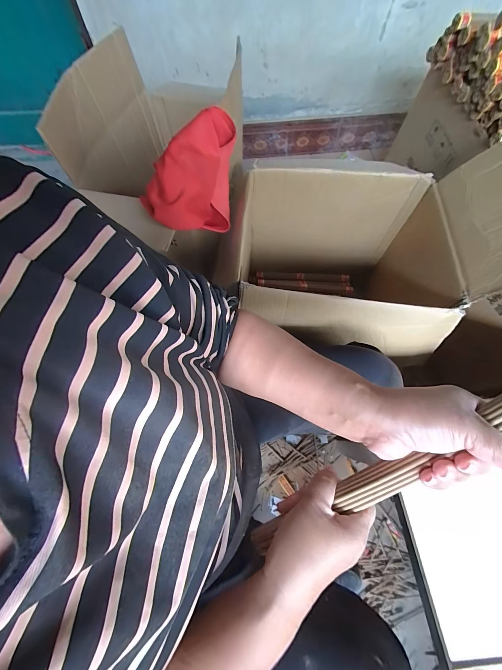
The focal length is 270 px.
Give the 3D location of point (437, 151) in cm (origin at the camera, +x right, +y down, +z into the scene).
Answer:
(53.9, -52.7, 77.6)

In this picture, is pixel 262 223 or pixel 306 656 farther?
pixel 262 223

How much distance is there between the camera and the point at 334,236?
2.547 feet

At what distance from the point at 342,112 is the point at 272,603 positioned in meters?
1.467

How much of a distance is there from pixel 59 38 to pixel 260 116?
693 millimetres

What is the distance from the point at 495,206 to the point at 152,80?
103.5 cm

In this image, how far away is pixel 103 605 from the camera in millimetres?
144

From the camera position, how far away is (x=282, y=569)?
8.24 inches

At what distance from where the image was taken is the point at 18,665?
0.118 m

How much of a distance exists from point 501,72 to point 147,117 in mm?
881

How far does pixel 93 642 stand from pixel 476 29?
112.5 centimetres

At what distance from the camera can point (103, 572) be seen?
0.154m

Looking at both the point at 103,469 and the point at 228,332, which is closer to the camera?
the point at 103,469

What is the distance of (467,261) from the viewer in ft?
1.712

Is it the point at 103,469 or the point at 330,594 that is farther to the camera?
the point at 330,594

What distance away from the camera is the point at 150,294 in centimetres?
18.6

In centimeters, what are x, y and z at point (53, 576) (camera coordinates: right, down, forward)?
(-8.9, 10.9, 12.2)

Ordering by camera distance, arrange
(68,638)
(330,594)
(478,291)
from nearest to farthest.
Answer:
1. (68,638)
2. (330,594)
3. (478,291)

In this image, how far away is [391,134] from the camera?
3.853 feet

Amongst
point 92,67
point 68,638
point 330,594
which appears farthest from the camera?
point 92,67

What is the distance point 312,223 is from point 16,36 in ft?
3.972

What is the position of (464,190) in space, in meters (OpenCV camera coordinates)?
(0.438, -0.297, 0.553)

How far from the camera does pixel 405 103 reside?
1074 mm
